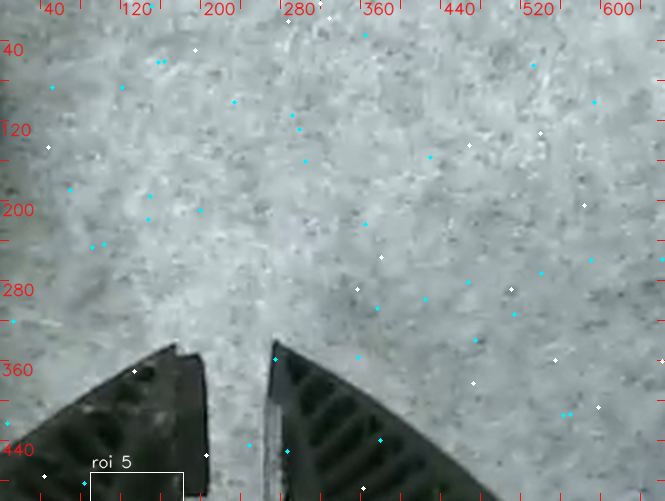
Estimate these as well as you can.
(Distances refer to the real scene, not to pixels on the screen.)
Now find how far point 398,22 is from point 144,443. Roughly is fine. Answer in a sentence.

The distance of point 144,443 from point 398,22 is about 7 centimeters.

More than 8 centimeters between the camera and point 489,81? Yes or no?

Yes.

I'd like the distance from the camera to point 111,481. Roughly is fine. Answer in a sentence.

The distance between the lens and point 111,481 is 11 centimeters.

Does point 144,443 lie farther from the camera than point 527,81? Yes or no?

No.

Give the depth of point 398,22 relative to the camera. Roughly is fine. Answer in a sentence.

The range from the camera to point 398,22 is 14 centimeters.

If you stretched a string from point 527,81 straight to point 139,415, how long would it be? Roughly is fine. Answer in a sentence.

Going straight from point 527,81 to point 139,415 covers 7 centimeters.

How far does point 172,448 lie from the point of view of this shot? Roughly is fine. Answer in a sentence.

The distance between the camera and point 172,448 comes out to 12 centimeters.

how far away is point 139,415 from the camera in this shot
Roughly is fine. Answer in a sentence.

The photo places point 139,415 at a depth of 12 centimeters.

